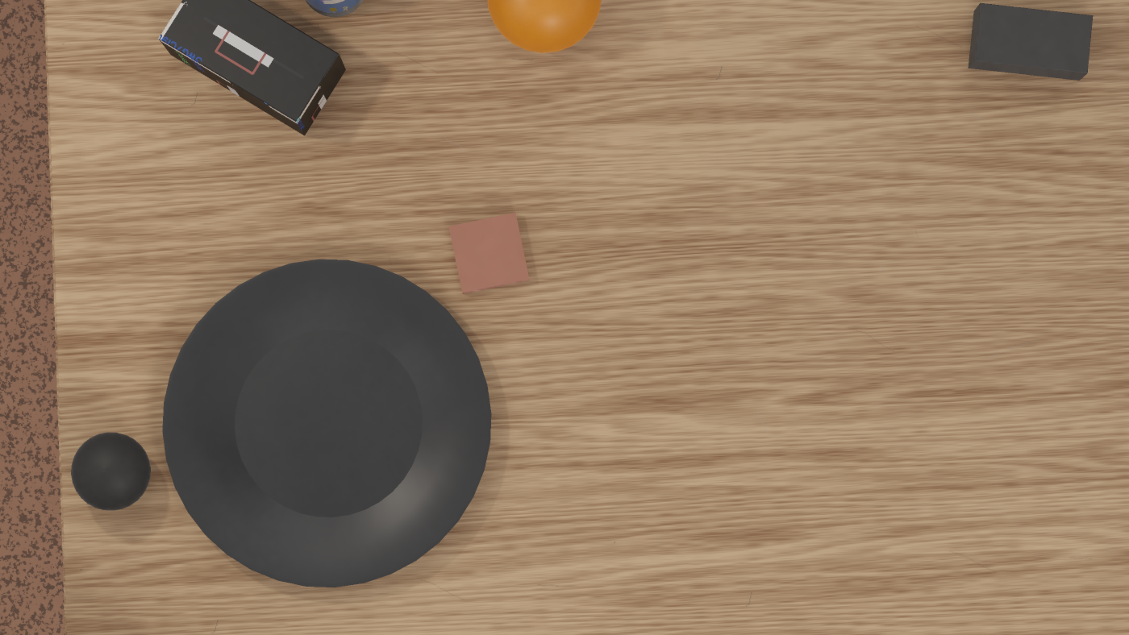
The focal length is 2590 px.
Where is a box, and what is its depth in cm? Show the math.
Position in the image: (256, 57)
Opposite edges: (178, 8), (327, 98)
Apparent size = sqrt((327 - 178)**2 + (98 - 8)**2) = 174 px
Real size ~ 12.5 cm
Distance from the camera = focal length * real size / apparent size = 2590 * 12.5 / 174 = 186.1 cm
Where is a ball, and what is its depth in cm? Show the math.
Position in the image: (110, 471)
Opposite edges: (71, 471), (150, 471)
Apparent size = 150 - 71 = 79 px
Real size ~ 5.6 cm
Distance from the camera = focal length * real size / apparent size = 2590 * 5.6 / 79 = 183.6 cm
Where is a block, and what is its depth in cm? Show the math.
Position in the image: (1031, 41)
Opposite edges: (971, 35), (1089, 48)
Apparent size = sqrt((1089 - 971)**2 + (48 - 35)**2) = 119 px
Real size ~ 8.7 cm
Distance from the camera = focal length * real size / apparent size = 2590 * 8.7 / 119 = 189.4 cm
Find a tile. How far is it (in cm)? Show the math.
Position in the image: (489, 253)
Opposite edges: (482, 219), (495, 286)
Apparent size = sqrt((495 - 482)**2 + (286 - 219)**2) = 68 px
Real size ~ 5.1 cm
Distance from the camera = focal length * real size / apparent size = 2590 * 5.1 / 68 = 194.2 cm
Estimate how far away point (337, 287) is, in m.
1.902
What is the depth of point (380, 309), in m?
1.902
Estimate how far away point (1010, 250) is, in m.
1.920
